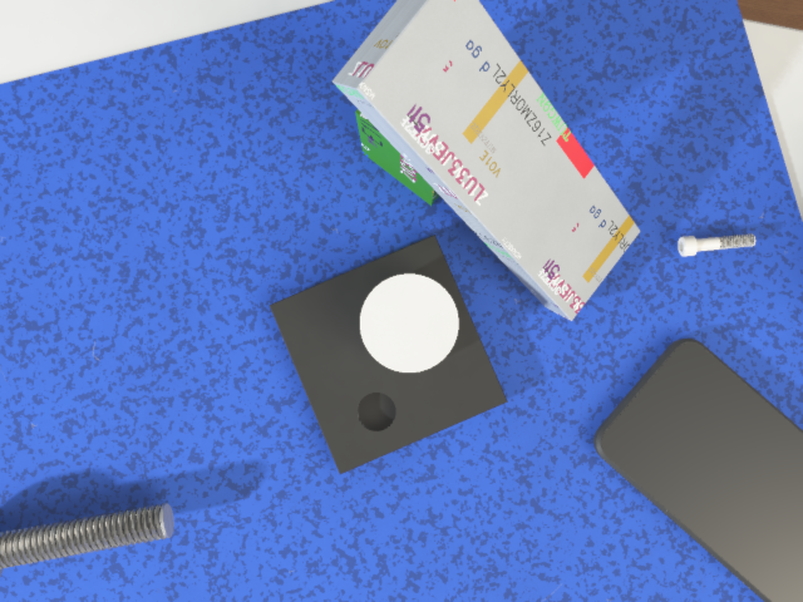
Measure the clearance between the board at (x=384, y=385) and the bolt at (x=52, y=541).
7.5 cm
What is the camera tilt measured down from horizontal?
86°
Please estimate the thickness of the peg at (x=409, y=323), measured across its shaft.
4.2 cm
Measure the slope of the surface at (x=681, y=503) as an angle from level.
0°
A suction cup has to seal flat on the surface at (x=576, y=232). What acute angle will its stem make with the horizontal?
49°
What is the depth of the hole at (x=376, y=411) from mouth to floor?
0.5 cm
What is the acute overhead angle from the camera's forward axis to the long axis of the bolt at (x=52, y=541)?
81°
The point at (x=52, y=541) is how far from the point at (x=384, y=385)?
16.0 cm
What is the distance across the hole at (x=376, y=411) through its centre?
1.8 cm
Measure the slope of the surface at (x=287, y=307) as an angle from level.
0°
